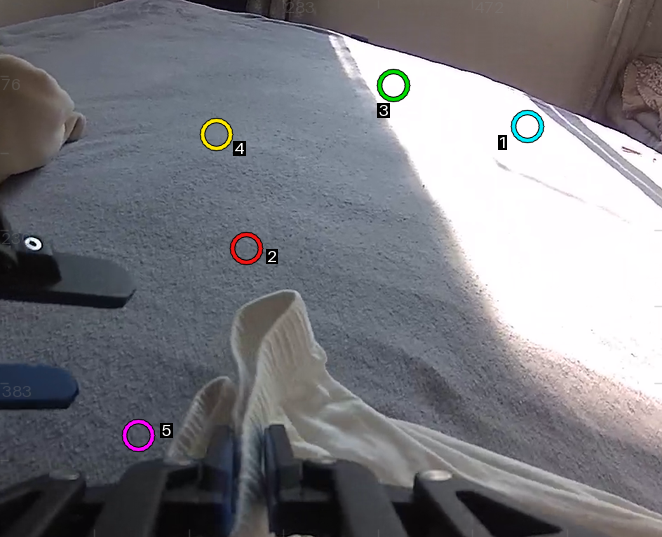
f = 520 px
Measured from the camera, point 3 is 91 cm away.
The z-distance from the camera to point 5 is 20 cm.
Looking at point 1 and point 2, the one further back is point 1.
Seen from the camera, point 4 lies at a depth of 51 cm.
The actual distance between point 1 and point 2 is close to 76 cm.
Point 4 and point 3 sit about 50 cm from each other.
